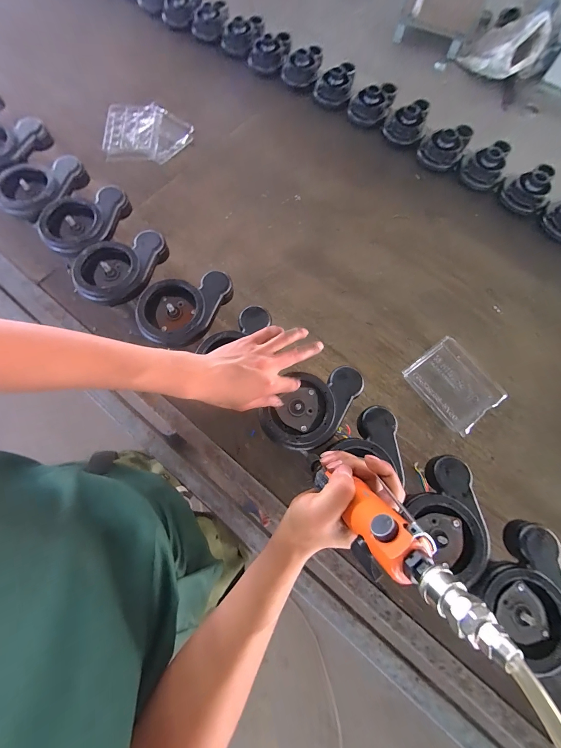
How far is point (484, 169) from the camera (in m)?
0.763
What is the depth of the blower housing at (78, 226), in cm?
54.6
